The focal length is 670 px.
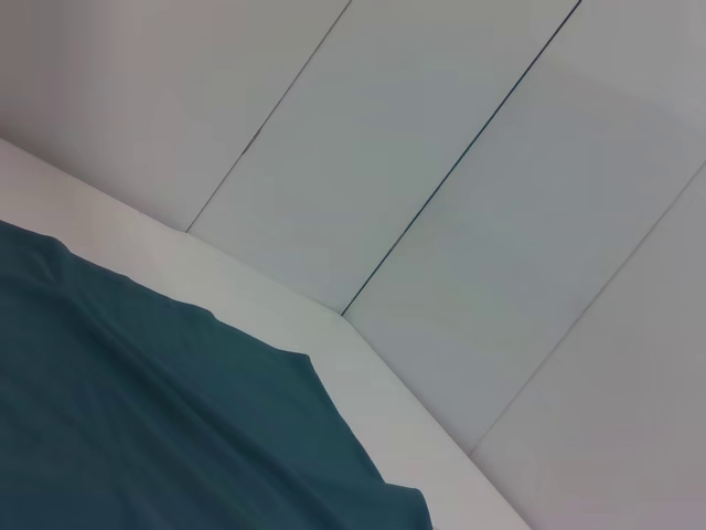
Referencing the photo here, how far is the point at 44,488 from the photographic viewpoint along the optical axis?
0.360m

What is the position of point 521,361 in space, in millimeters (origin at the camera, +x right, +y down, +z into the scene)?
(264, 139, 1017)

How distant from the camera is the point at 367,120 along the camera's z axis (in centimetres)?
107.5

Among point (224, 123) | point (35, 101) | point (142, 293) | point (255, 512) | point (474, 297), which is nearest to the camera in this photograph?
point (255, 512)

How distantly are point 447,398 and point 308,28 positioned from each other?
600 millimetres

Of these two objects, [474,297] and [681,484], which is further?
[474,297]

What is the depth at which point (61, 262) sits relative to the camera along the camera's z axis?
60.4 cm

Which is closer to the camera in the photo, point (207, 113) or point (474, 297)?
point (207, 113)

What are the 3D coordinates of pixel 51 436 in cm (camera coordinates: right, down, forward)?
(-17.4, 9.9, 40.1)

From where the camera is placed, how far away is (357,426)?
0.786m

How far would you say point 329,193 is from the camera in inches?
43.85

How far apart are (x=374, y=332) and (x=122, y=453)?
2.636 ft

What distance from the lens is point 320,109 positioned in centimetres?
102.6

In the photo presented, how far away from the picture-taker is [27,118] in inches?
32.77

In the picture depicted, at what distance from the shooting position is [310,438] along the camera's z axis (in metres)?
0.653

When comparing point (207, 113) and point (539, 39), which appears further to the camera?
point (539, 39)

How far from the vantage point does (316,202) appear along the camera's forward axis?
1.109 metres

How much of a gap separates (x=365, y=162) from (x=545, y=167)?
0.290 metres

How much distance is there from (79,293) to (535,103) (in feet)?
2.737

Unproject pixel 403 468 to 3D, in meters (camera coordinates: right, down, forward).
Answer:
(0.065, 0.227, 0.769)

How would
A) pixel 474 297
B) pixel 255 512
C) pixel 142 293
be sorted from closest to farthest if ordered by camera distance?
pixel 255 512
pixel 142 293
pixel 474 297

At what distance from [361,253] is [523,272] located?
298mm

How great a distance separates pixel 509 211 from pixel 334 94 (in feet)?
1.126
